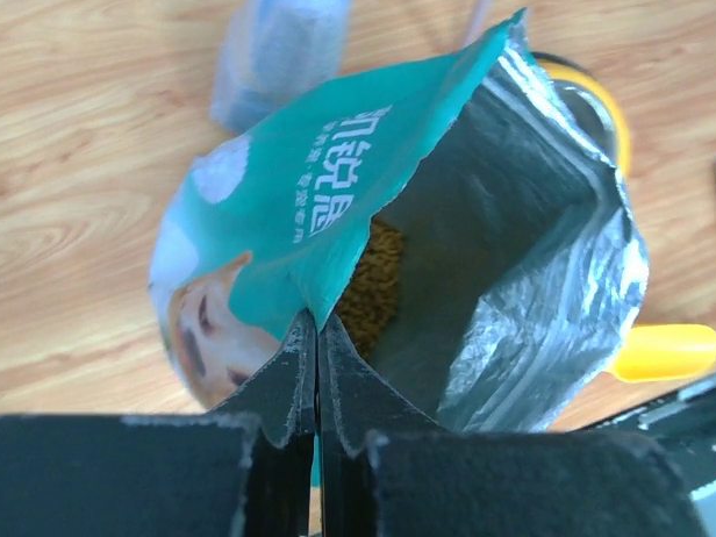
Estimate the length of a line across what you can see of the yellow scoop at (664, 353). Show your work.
True span ~ 5.9 cm
Edges: (664, 324), (664, 379)
Apparent span = 379 - 324 = 55 px
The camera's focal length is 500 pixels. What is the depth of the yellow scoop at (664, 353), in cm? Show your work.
Depth = focal length * true span / apparent span = 500 * 5.9 / 55 = 53.6 cm
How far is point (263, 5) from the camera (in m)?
0.32
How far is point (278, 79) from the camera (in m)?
0.36
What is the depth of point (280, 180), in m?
0.20
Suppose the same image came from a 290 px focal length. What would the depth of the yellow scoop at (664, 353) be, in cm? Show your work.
Depth = focal length * true span / apparent span = 290 * 5.9 / 55 = 31.1 cm
